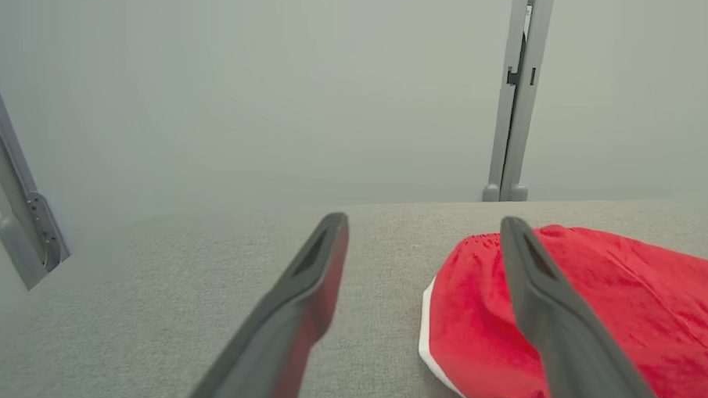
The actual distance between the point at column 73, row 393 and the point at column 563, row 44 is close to 87.3cm.
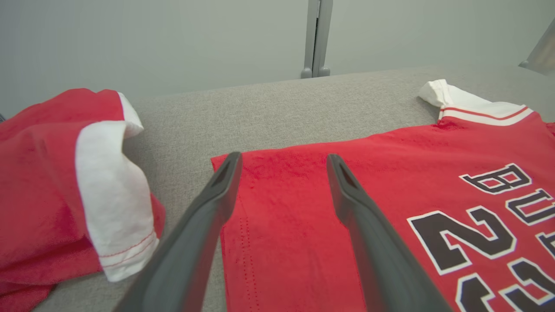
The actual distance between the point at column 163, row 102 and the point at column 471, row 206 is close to 39.9cm.
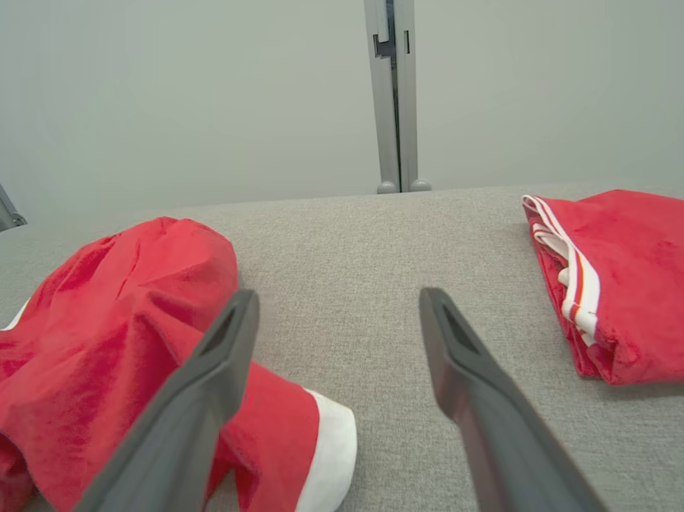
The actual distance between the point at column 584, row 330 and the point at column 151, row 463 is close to 22.0cm.
